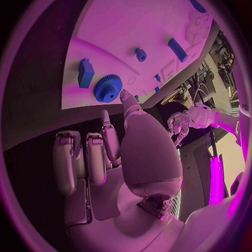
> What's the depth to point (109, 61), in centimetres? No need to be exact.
9 cm.
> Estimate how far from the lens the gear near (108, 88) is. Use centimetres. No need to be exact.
12 cm.
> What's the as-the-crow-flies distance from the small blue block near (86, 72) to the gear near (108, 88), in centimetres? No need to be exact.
6 cm.
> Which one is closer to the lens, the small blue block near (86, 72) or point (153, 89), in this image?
The small blue block near (86, 72).
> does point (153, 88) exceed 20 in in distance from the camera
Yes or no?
No.
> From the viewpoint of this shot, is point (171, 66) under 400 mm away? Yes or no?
Yes.
